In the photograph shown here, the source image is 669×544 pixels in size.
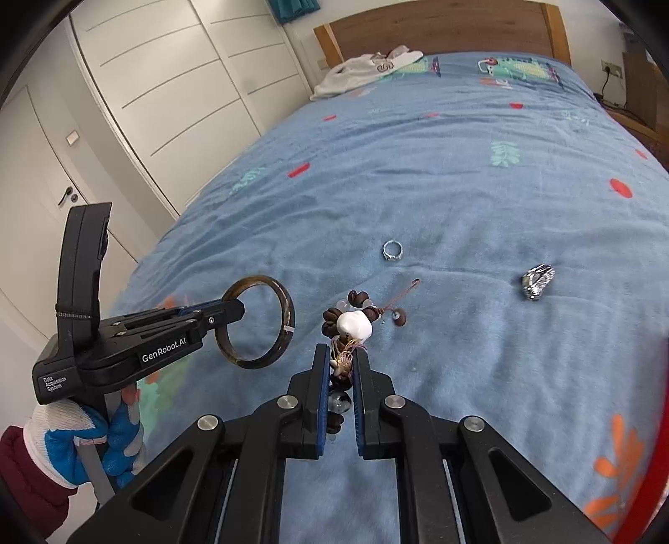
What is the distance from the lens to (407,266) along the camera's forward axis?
0.22 meters

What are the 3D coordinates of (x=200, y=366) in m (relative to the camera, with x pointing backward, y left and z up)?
(-0.240, 0.151, -0.088)

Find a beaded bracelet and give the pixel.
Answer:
[353,324]

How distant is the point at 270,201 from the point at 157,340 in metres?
0.32

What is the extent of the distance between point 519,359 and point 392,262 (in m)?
0.14

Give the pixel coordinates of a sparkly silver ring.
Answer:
[537,281]

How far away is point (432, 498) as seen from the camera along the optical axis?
0.04 m

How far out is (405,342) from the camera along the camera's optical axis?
0.18 metres

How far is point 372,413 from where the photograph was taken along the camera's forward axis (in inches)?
2.94

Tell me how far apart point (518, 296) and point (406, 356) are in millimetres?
100

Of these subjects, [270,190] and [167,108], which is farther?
[167,108]

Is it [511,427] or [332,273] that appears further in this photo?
[332,273]

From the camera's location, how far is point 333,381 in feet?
0.37

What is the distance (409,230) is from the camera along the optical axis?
0.24 meters

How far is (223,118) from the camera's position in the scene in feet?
3.43

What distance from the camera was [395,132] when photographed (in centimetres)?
42.6

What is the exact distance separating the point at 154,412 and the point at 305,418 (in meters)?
0.29

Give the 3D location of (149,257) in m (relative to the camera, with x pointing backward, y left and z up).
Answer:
(-0.562, 0.524, 0.076)

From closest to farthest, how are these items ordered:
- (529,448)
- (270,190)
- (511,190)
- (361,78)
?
(529,448) < (511,190) < (270,190) < (361,78)
